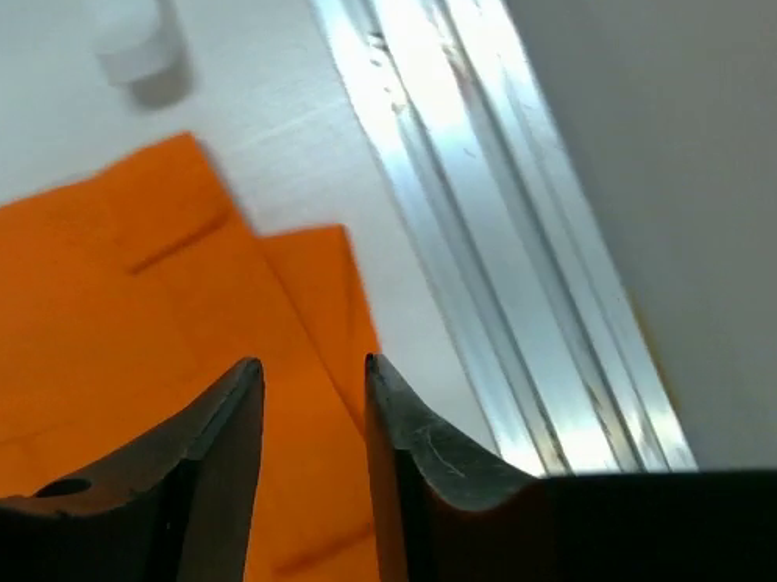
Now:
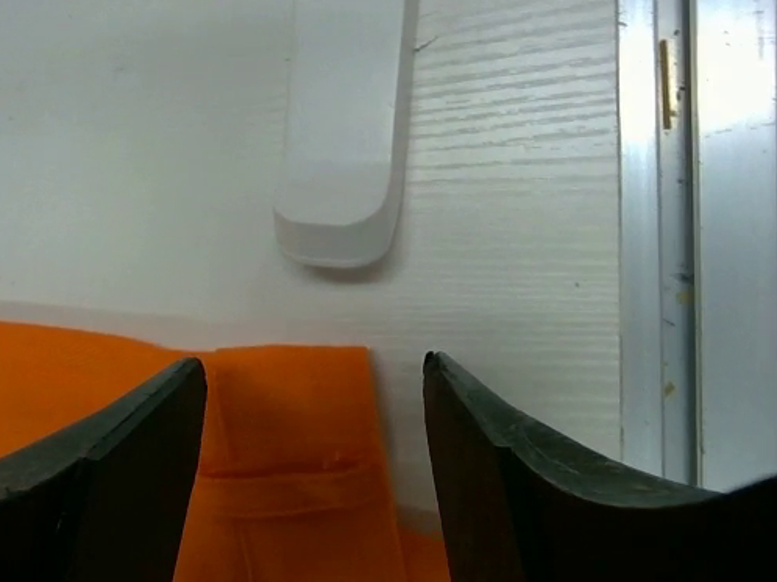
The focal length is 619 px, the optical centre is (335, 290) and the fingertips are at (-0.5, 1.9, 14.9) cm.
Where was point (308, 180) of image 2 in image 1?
[106, 28]
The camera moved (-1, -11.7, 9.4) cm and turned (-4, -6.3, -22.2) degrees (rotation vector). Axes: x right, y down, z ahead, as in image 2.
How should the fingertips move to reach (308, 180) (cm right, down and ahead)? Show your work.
Match in image 1: (106, 28)
Lens distortion: small
With the camera's turn undone = (106, 28) rotated by (4, 6.3, 22.2) degrees = (296, -72)
Parallax in y = -72 - 180 = -252 px
Pixels from centre = -72 - 290 = -362 px
Depth = (focal length × move down - pixels from centre × move ahead) / parallax = (619 × (-11.7) - (-362) × 9.4) / (-252) = (-7242.3 - (-3402.8)) / (-252) = -3839.5 / (-252) = 15.2 cm
Right of the camera = (x - centre x) × depth / focal length = (308 - 335) × 15.2 / 619 = -0.7 cm
Down from the camera = (y - centre y) × depth / focal length = (180 - 290) × 15.2 / 619 = -2.7 cm
Offset = (right, down, depth) - fingertips = (-0.7, -2.7, 15.2) - (-0.5, 1.9, 14.9) = (-0.2, -4.6, 0.3) cm
If I closed now, would that point be between the fingertips? no
